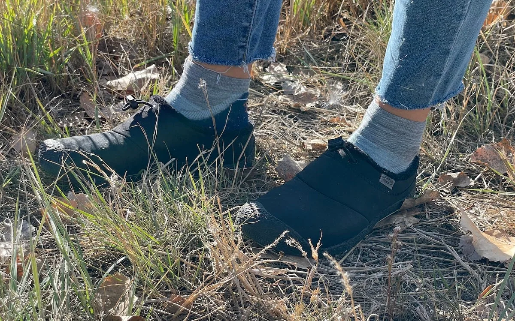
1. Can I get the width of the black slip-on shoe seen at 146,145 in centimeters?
Just about 9.6 cm.
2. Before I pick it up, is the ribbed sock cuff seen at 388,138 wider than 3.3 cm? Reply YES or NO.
YES
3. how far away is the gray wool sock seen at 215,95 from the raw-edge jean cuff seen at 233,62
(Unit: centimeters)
roughly 5.0 cm
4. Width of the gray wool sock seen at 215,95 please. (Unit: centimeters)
Probably around 9.1 cm.
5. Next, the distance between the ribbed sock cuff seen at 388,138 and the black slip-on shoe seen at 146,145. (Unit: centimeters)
About 29.6 cm apart.
